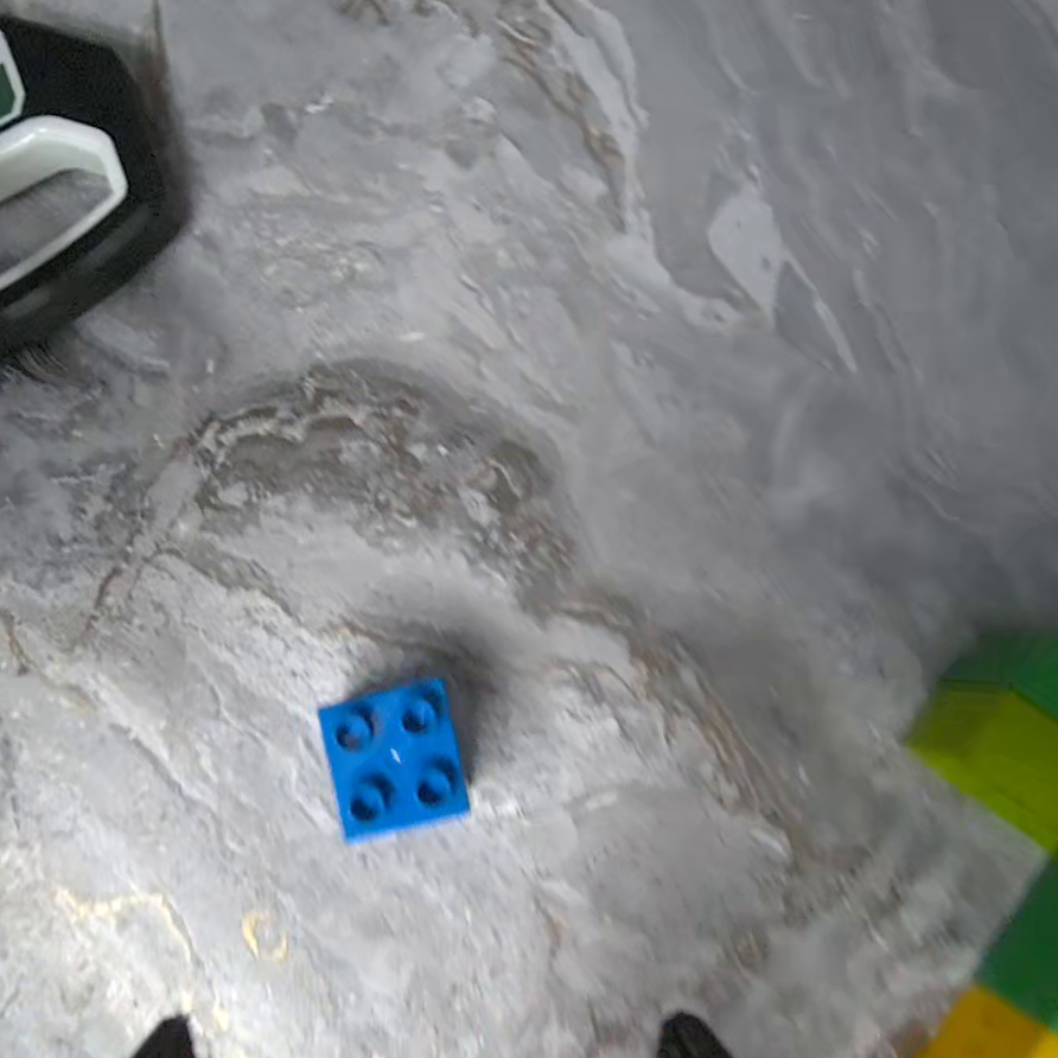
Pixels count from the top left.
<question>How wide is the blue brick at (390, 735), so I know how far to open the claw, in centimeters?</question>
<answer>3 centimeters.</answer>
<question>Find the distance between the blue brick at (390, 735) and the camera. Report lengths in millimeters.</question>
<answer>193 millimeters.</answer>
